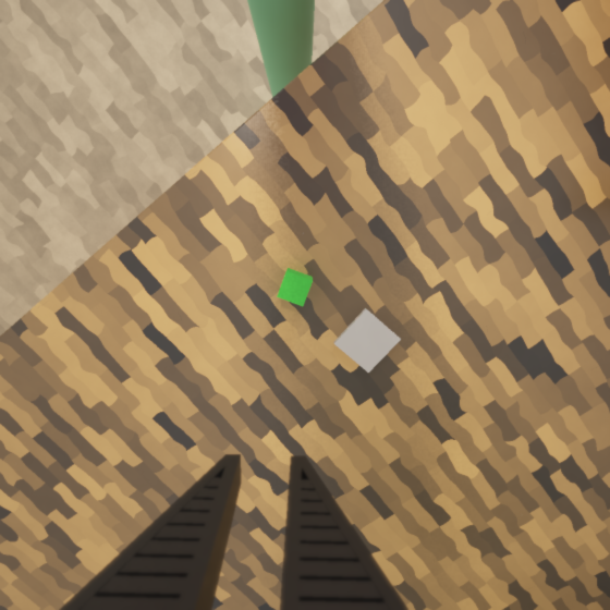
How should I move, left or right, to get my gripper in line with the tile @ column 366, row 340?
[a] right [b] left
a
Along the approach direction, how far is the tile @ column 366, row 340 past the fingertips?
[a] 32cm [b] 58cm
a
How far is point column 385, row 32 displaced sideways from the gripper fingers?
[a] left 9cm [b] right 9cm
b
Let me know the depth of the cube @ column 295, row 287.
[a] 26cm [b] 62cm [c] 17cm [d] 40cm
d
